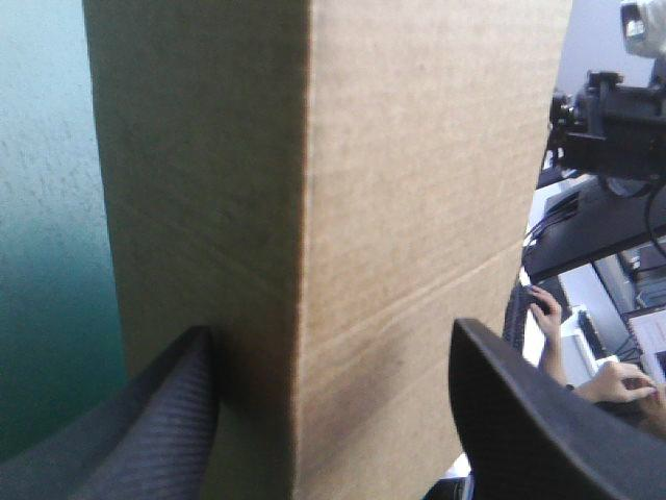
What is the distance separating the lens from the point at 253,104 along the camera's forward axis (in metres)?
0.097

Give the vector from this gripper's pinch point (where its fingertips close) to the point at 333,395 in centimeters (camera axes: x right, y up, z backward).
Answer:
(0.0, -0.8, -0.1)

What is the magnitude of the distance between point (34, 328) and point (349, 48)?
1.025ft

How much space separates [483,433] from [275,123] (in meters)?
0.071

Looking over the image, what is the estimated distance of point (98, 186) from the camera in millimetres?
401

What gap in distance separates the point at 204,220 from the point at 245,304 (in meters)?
0.022

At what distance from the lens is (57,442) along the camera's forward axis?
0.239 feet

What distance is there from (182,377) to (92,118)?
0.384 m

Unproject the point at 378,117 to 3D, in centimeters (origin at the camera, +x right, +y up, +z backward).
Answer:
(1.0, 2.2, -10.5)

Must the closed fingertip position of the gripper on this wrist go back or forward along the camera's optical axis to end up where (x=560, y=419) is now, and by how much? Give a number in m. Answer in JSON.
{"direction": "back", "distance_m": 0.044}

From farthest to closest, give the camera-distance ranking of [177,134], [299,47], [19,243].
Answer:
[19,243] > [177,134] > [299,47]

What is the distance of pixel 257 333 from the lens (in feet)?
0.367

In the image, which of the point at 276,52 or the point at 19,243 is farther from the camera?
the point at 19,243

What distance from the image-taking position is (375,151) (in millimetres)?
108

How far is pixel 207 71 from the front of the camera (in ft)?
0.345

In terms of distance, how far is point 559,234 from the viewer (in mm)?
1266

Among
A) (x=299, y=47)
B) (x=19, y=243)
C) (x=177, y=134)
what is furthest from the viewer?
(x=19, y=243)

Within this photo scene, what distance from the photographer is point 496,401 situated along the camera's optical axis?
0.091 metres

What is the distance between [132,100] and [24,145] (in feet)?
0.945

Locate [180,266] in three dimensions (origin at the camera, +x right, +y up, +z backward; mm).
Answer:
(-38, -11, -132)

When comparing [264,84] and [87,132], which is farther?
[87,132]

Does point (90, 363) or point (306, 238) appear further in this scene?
point (90, 363)

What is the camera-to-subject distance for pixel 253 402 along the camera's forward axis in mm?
119

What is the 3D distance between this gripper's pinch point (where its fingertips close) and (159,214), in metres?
0.058

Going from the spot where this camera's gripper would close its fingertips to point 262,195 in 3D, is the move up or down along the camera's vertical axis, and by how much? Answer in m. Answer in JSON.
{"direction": "up", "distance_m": 0.037}

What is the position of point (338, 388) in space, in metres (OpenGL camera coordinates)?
(0.002, -0.039, -0.121)

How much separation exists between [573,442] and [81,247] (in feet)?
1.199
